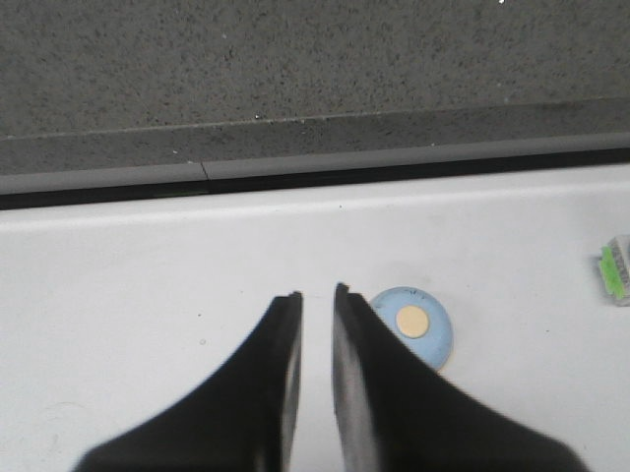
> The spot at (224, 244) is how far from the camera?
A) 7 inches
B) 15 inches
B)
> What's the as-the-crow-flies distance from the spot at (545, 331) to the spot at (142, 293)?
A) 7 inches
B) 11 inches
B)
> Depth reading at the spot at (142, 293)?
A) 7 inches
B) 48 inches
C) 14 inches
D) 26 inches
C)
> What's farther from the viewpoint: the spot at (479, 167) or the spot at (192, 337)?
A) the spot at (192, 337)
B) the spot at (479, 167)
B)
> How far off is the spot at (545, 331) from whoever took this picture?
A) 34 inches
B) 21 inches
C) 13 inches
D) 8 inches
C)
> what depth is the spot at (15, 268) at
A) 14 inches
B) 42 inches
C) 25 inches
A)
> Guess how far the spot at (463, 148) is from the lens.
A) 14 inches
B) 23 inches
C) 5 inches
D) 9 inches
A)
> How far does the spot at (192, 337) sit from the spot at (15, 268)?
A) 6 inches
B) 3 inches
A)
